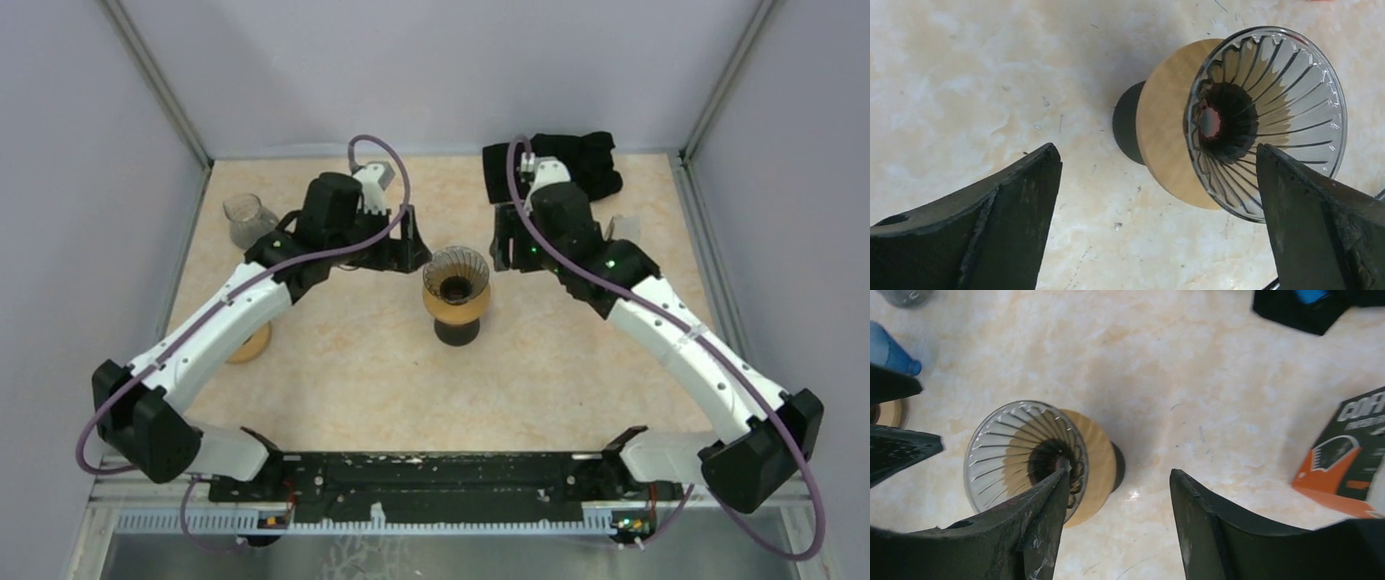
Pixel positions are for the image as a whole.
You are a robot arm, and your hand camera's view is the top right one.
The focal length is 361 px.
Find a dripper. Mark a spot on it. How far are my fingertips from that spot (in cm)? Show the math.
Where the fingertips would meet: pixel (1157, 153), depth ≈ 14.9 cm
Dripper: pixel (1155, 152), depth ≈ 23.5 cm
Ahead = object depth - fingertip depth = 23.5 - 14.9 = 8.6 cm
Right of the fingertips ≈ -0.1 cm
Down from the fingertips ≈ 1.0 cm
Distance = √(ahead² + right² + down²) = √(8.6² + (-0.1)² + 1.0²) = 8.7 cm
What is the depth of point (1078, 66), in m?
0.361
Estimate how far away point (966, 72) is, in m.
0.324
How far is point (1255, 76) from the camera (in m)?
0.237
